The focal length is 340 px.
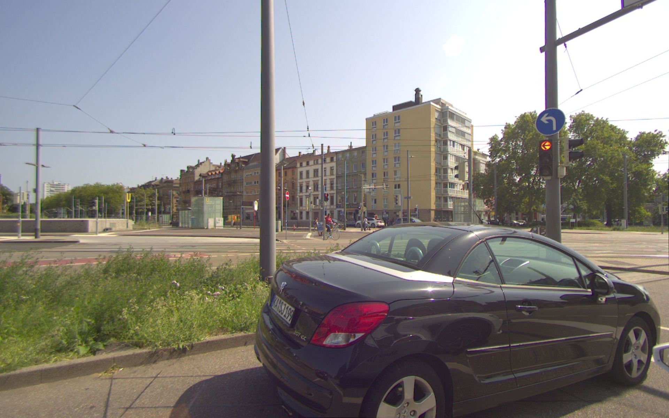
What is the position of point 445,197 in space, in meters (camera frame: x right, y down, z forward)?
(21.29, -2.69, 67.45)

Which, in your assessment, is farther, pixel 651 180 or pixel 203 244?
pixel 651 180

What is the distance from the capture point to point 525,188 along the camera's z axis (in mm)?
60052

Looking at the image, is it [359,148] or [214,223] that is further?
[359,148]

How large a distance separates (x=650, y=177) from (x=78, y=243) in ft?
266

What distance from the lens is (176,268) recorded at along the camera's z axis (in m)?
6.16

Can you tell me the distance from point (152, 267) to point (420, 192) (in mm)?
63472

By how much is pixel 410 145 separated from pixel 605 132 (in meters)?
33.7

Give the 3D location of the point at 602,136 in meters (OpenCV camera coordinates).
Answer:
(46.97, -12.80, 60.71)

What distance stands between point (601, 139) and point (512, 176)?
15.7m

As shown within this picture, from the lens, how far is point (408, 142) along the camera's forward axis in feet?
223

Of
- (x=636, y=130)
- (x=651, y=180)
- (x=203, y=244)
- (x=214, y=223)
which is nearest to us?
(x=203, y=244)

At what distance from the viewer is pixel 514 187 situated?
63790 millimetres

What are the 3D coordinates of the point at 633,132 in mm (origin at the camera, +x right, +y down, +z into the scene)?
(55416, -14148, 64198)

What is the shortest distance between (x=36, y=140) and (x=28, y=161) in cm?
155

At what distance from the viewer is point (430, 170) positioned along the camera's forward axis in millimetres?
65387

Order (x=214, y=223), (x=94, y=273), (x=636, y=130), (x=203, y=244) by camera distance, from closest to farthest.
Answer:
(x=94, y=273), (x=203, y=244), (x=214, y=223), (x=636, y=130)

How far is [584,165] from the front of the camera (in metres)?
66.1

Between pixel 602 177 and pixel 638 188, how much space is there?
12.8 m

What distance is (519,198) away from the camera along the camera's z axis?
2531 inches

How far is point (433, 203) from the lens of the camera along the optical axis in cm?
6606

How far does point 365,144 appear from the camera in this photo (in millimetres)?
75286

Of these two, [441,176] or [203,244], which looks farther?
[441,176]
